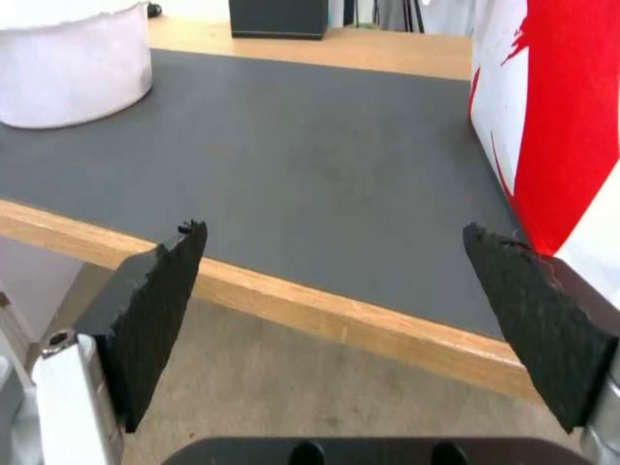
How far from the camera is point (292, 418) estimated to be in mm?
966

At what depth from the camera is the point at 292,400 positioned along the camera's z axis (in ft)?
3.27

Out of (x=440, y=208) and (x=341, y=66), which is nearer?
(x=440, y=208)

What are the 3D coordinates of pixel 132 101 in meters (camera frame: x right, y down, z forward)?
(-0.254, -0.140, 0.443)

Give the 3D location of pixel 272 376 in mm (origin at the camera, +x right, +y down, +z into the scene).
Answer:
(-129, 362, 1039)

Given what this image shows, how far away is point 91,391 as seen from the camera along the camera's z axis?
0.07m

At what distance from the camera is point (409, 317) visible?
218mm

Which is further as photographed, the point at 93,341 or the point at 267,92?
the point at 267,92

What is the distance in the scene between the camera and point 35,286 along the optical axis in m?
1.15

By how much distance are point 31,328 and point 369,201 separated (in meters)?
1.38

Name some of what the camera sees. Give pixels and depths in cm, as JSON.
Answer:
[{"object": "mat", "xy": [310, 149], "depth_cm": 35.3}, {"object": "bag", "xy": [555, 123], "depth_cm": 20.0}]

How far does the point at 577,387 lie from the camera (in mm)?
81

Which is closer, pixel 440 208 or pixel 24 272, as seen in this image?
pixel 440 208

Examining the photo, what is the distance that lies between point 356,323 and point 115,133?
34.8 cm

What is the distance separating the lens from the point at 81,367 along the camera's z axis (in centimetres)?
6.8

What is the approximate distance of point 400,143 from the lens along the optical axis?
369 millimetres

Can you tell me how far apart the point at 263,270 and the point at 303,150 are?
145mm

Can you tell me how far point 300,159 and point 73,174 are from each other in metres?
0.24
